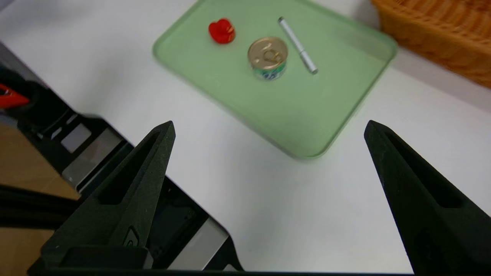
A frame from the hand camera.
Q: Looking at the small tin can at (x=268, y=50), how wide is it? Tell me briefly.
A: Roughly 0.062 m.
Q: Tell me the distance between the camera and the white pen at (x=304, y=56). Tell me briefly.
A: Around 0.429 m.
Q: How far does the camera sit from the small tin can at (x=268, y=50)? Tell me briefly.
A: 0.409 m or so.
